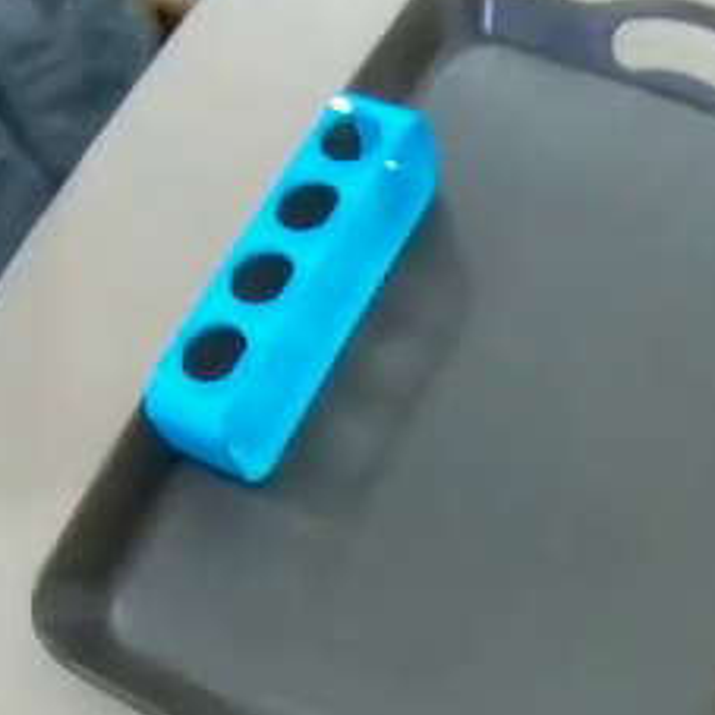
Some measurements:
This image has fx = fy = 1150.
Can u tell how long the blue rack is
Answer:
Somewhere around 6.8 inches.
